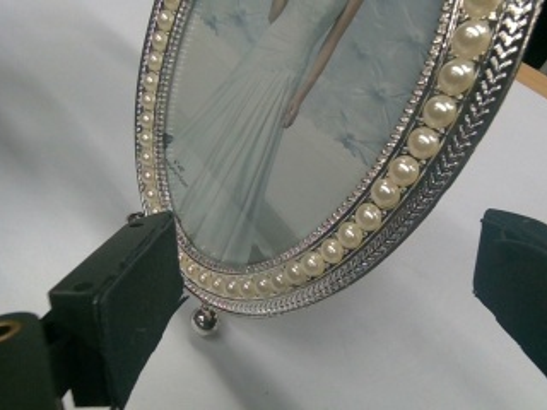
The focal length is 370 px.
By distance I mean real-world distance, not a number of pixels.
The distance of the spot at pixel (9, 53) from the spot at pixel (182, 151) is about 16.9 cm.
In camera coordinates, the spot at pixel (200, 219) has a depth of 14.6 cm.
In this image, the depth of the spot at pixel (182, 151) is roughly 14.8 cm.
The spot at pixel (52, 255) is at a depth of 16.3 cm.
Between the spot at pixel (9, 53) and the spot at pixel (332, 144), the one that comes first in depth is the spot at pixel (332, 144).
Between the spot at pixel (158, 267) and the spot at pixel (65, 216), the one closer to the camera is the spot at pixel (158, 267).
